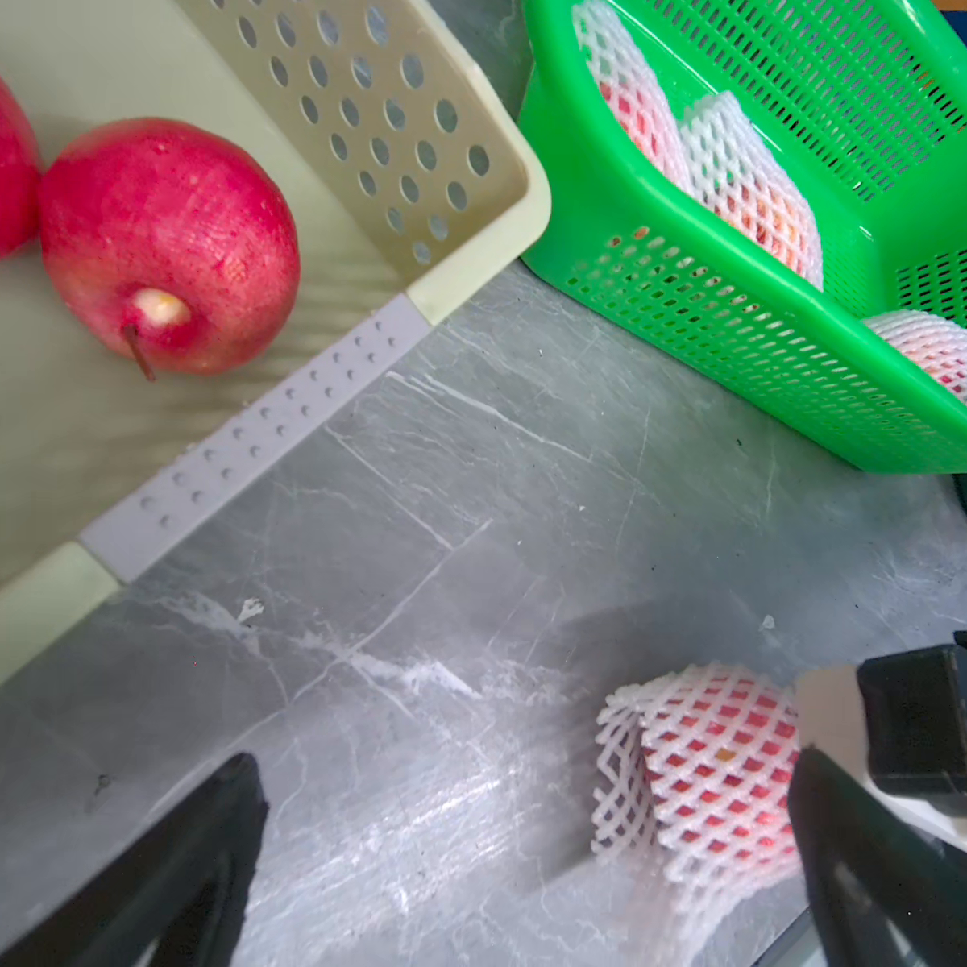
Depth aside, aligning with the apple located at <168, 223> needs a move of 8 centimeters left and 8 centimeters up.
Depth-wise, along the approach, the apple located at <168, 223> lies in front of the fingers by 8 centimeters.
